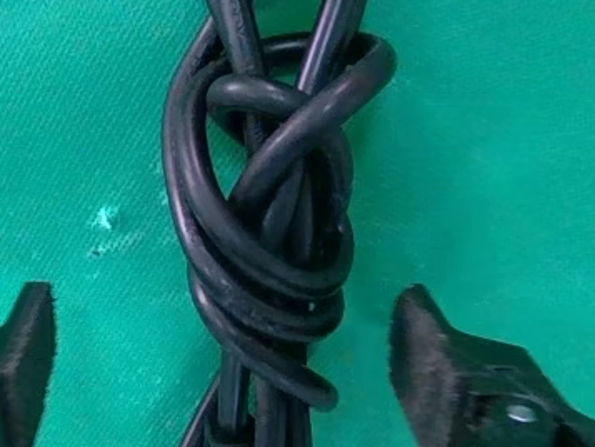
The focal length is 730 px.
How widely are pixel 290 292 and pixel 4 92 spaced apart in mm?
87

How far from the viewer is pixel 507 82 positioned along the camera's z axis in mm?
176

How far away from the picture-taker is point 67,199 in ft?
0.576

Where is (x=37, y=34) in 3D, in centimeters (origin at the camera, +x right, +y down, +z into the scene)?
(-6.1, -4.5, 16.8)

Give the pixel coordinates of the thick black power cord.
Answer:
[272,249]

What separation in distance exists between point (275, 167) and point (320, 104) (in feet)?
0.046

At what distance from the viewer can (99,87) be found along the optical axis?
0.171 m

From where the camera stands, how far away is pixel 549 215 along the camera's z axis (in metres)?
0.182

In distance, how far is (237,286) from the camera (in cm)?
14.2

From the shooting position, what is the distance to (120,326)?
0.183m

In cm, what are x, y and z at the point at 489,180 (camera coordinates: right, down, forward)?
(4.4, -0.9, 18.0)

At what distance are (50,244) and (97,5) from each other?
59 mm

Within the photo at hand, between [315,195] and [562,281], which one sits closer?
[315,195]

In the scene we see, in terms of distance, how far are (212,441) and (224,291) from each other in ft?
0.140

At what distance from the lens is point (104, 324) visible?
182mm

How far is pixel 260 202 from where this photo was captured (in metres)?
0.143
